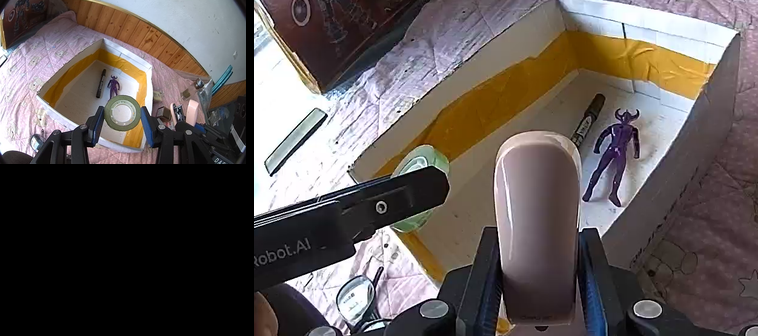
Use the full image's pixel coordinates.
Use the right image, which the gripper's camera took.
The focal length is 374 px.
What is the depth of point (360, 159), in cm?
31.7
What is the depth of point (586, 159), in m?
0.40
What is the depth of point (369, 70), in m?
0.70
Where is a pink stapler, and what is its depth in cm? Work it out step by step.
Location: (538, 222)
Edge pixels: (497, 228), (578, 228)
Span in the image = 578 - 497 = 81 px
Real span ≈ 2.2 cm
Distance = focal length × real span / span in the image = 374 × 2.2 / 81 = 10.2 cm
